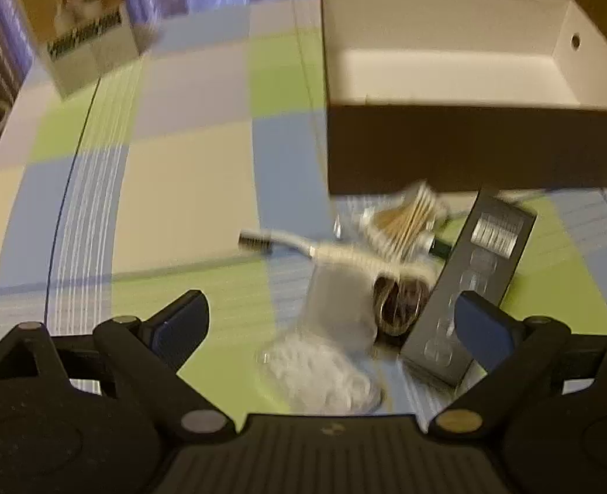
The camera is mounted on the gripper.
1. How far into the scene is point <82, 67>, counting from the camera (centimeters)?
Roughly 49.7 cm from the viewpoint.
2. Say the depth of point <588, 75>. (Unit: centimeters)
Around 42.5 cm.
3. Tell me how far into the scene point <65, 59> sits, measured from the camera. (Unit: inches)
Somewhere near 18.5 in.
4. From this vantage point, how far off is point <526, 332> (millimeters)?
Its depth is about 98 mm.
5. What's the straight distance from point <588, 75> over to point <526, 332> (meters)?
approx 0.498 m
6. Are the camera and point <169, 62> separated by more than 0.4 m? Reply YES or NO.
YES
